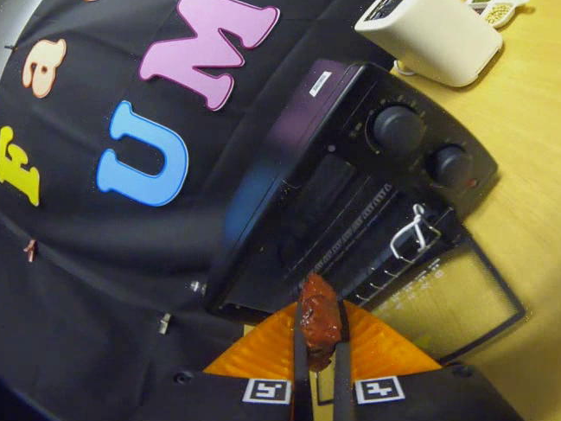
Roughly how far is the white boxy appliance at <431, 29> from the black toaster oven at <360, 152> in the actual scene?
=> 22.8 cm.
Which is nearer to the camera, would you say: the black toaster oven at <360, 152> or the white boxy appliance at <431, 29>?
=> The black toaster oven.
Pixel <435, 56> and pixel <164, 113>: which one is nearer to the camera?
=> Pixel <435, 56>.
